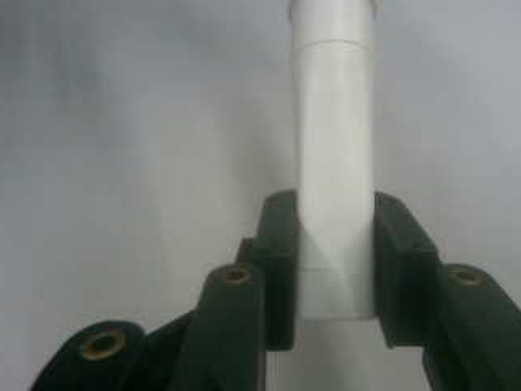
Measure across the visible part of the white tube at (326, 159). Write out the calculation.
True size ≈ 1.8 cm
Edge pixels: (298, 159), (372, 159)
Size in the image = 372 - 298 = 74 px
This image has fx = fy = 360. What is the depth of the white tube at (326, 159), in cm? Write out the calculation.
Depth = focal length * true size / size in the image = 360 * 1.8 / 74 = 8.8 cm
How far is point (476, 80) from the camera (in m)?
0.210
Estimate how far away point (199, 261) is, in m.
0.148
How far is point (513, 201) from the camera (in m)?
0.164
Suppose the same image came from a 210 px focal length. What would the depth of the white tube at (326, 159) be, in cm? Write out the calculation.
Depth = focal length * true size / size in the image = 210 * 1.8 / 74 = 5.1 cm
